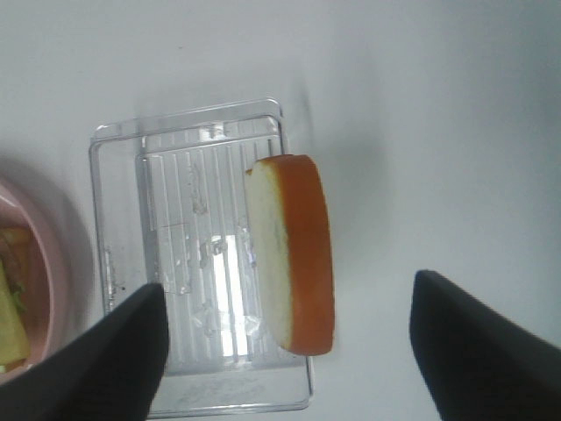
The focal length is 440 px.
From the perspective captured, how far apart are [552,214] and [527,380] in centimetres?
27.0

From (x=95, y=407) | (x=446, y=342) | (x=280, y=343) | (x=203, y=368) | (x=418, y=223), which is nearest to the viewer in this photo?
(x=95, y=407)

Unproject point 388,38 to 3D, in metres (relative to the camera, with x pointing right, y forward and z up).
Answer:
(0.077, 0.314, 0.111)

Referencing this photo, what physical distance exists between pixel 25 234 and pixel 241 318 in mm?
179

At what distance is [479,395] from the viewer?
8.4 centimetres

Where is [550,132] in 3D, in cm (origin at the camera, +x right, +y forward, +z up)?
(18.2, 29.8, 4.1)

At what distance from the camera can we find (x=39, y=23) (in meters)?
0.353

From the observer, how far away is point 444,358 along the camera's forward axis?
9.9 centimetres

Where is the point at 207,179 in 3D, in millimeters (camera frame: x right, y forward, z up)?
(-56, 332, 11)

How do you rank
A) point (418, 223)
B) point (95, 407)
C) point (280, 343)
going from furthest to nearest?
point (418, 223) > point (280, 343) > point (95, 407)

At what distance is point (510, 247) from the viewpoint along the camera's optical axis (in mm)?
302

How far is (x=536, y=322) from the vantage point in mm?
299

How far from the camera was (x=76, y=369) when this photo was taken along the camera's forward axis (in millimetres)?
77

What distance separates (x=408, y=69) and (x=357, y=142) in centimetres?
6.2

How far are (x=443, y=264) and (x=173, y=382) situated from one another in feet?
0.718

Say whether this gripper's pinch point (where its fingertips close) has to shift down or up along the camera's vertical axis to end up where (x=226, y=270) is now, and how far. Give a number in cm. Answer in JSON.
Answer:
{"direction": "down", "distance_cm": 2.6}

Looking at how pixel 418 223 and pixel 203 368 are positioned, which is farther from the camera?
pixel 203 368

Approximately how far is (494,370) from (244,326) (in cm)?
26.6

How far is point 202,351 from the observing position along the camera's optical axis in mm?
333

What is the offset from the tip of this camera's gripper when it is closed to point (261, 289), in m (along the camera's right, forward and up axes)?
(-0.014, 0.199, -0.038)

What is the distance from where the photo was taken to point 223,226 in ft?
1.085

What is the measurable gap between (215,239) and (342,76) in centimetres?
15.3

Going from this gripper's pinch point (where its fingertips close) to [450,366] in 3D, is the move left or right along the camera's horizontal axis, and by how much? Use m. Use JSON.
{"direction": "right", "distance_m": 0.037}

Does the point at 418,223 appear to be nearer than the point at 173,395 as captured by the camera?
Yes

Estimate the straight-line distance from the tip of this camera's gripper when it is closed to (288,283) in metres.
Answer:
0.072

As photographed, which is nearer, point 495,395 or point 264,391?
point 495,395

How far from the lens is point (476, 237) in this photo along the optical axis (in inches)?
12.00
